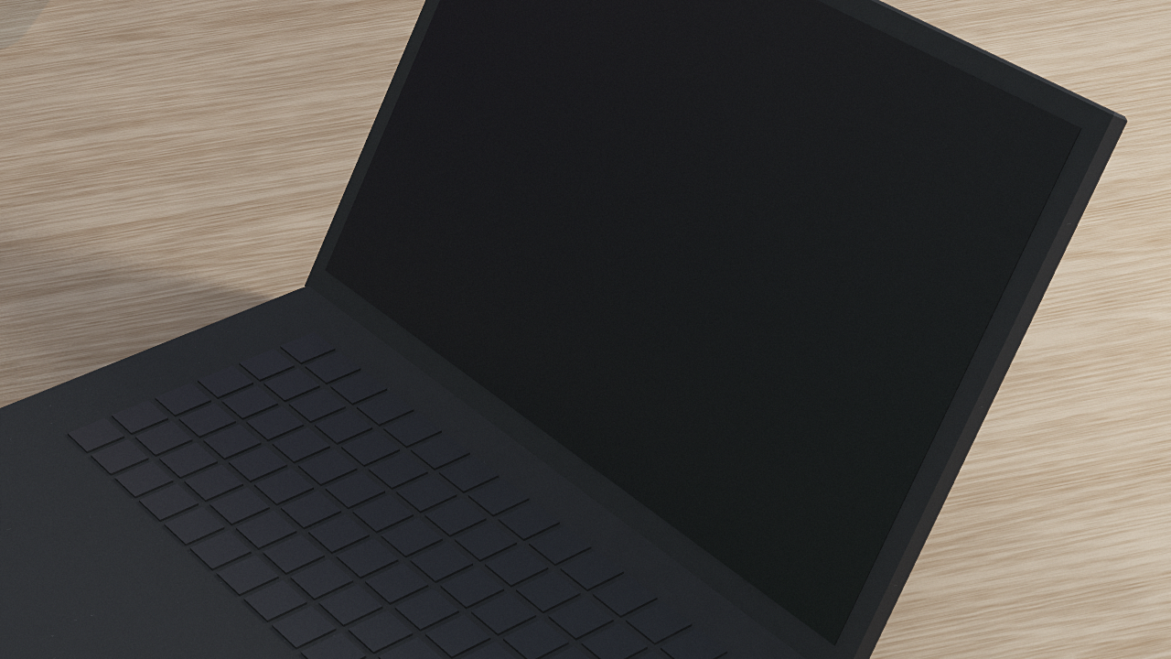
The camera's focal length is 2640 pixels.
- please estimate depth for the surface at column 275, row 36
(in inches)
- About 52.4 inches.
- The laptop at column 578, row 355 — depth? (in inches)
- I'd estimate 38.6 inches.
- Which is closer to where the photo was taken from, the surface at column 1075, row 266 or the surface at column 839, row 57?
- The surface at column 839, row 57, by the look of it.
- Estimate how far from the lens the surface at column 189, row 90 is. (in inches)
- Somewhere near 50.6 inches.
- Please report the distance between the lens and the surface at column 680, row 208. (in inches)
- About 37.7 inches from the camera.
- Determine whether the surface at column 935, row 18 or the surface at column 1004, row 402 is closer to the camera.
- The surface at column 1004, row 402 is nearer.
